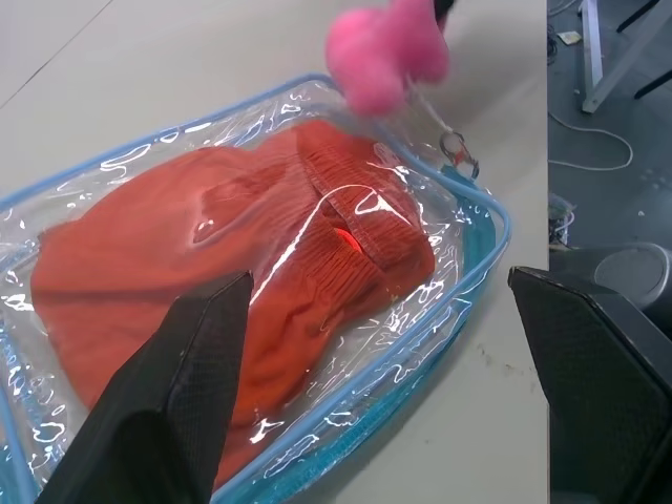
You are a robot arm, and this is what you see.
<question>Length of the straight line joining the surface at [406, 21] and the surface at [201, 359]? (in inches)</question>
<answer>about 7.6 inches</answer>
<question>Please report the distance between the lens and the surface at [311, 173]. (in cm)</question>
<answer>about 21.0 centimeters</answer>
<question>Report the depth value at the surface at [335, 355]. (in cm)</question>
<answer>about 19.0 centimeters</answer>
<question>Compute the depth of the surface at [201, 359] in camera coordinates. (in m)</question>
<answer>about 0.067 meters</answer>
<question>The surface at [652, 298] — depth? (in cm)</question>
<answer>about 35.3 centimeters</answer>
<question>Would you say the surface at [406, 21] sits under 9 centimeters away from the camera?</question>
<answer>nope</answer>
